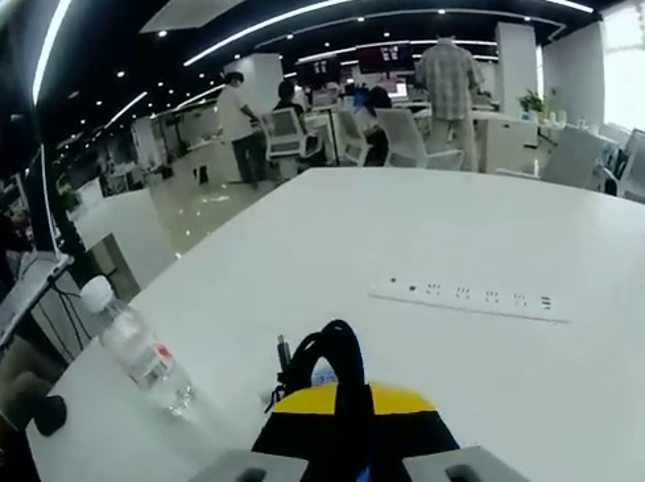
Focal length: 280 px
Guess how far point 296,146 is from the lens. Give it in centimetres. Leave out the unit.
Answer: 278.5
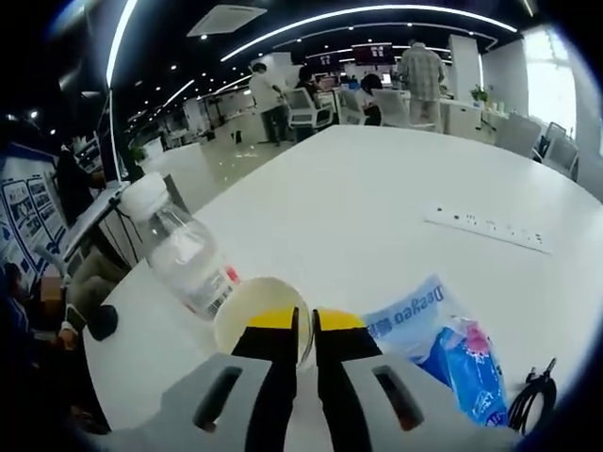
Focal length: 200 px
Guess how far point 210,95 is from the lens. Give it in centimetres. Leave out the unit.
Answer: 436.2
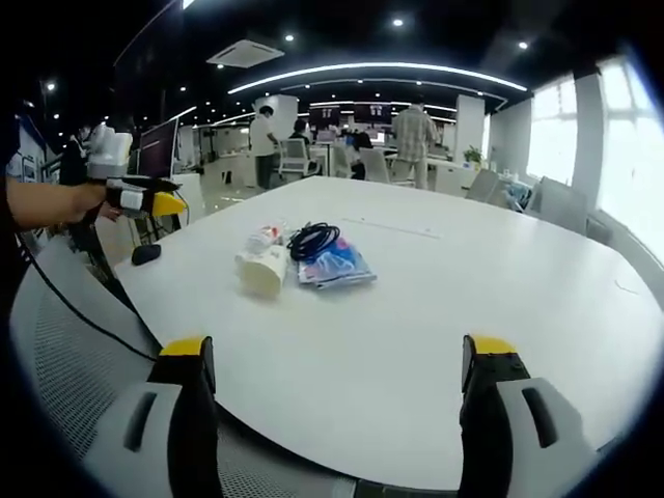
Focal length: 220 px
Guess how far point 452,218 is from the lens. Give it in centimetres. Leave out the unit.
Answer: 70.5
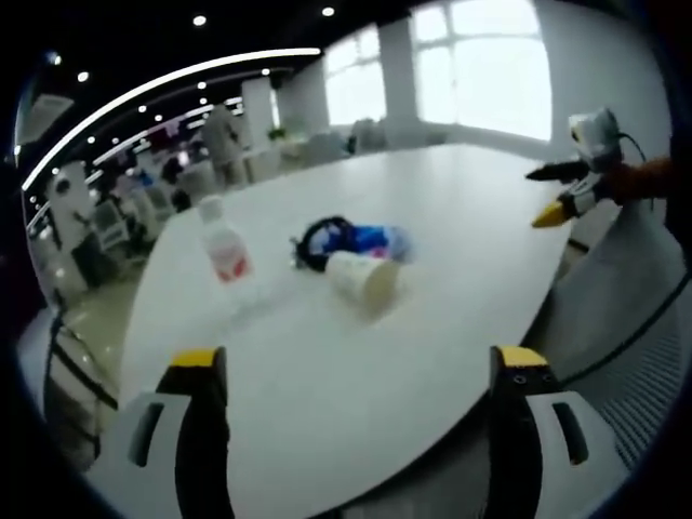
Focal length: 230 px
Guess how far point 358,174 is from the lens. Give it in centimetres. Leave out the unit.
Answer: 93.3
